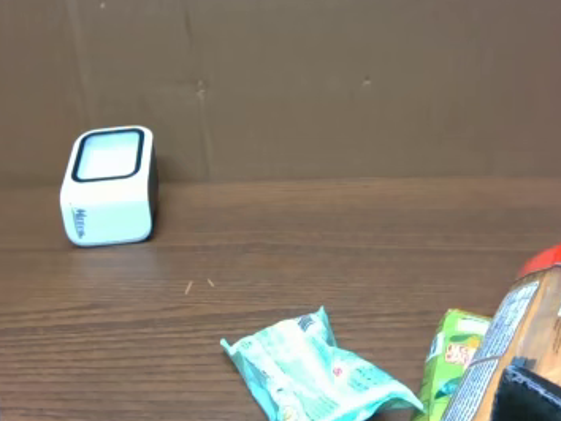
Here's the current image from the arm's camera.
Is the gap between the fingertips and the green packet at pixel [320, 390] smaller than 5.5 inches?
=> no
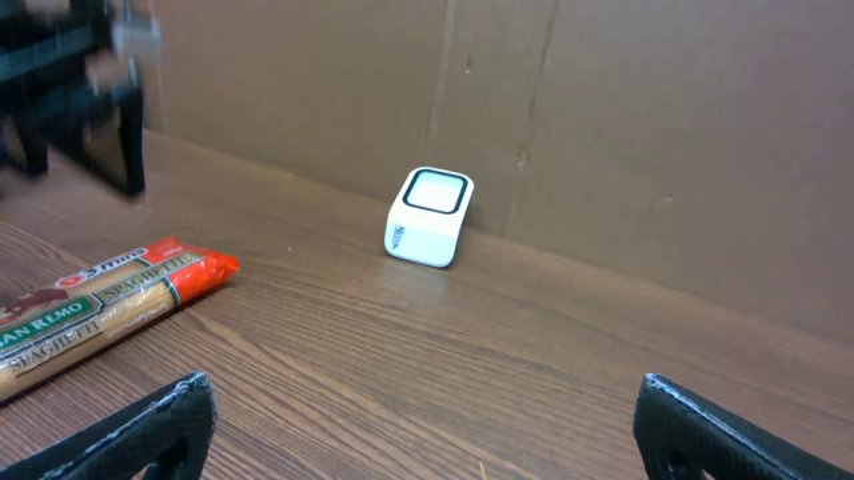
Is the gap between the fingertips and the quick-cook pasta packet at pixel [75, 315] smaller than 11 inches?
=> no
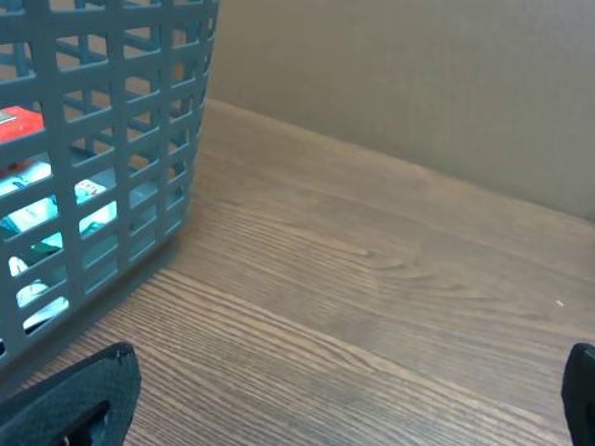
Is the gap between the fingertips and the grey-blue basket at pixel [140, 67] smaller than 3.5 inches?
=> no
